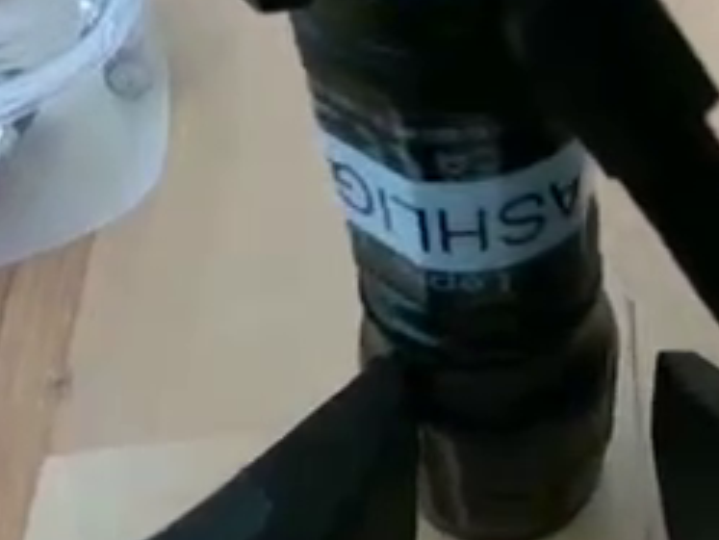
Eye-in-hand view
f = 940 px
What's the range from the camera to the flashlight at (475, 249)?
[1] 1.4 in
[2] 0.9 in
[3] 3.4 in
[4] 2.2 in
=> [3] 3.4 in
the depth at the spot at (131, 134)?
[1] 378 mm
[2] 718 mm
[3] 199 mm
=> [3] 199 mm
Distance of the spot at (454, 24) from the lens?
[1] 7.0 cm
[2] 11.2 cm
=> [1] 7.0 cm
